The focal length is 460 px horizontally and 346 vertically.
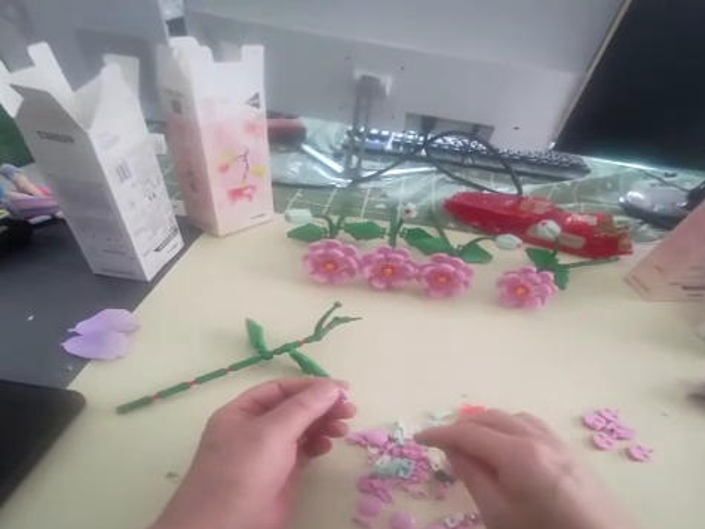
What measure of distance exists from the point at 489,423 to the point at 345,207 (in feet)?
1.577

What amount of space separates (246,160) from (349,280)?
0.201 m

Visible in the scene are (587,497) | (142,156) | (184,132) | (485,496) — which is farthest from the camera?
(184,132)

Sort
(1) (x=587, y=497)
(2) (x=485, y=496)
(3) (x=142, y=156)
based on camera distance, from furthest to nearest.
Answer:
(3) (x=142, y=156), (2) (x=485, y=496), (1) (x=587, y=497)

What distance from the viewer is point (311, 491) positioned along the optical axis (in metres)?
0.274

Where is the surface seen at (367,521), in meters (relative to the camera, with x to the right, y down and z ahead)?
(0.009, 0.215, 0.258)

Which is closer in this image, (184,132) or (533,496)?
(533,496)

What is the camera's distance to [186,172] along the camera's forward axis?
52.1cm

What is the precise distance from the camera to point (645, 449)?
0.324m

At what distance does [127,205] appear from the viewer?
419mm

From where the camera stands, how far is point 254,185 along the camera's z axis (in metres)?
0.558

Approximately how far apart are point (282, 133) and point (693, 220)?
64.1 centimetres

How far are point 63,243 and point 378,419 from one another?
0.425 meters

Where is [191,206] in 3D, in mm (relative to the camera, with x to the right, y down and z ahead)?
(-179, -81, 556)

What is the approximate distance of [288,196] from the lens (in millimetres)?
687

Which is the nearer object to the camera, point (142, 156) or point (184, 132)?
point (142, 156)

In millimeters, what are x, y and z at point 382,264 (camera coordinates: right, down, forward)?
(31, 2, 480)

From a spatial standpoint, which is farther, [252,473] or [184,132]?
[184,132]

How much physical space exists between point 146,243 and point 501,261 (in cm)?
39.6

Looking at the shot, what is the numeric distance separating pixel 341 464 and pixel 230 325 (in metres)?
0.196

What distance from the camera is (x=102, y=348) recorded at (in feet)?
1.236

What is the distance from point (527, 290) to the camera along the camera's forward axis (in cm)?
46.8

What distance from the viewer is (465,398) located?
0.364 metres
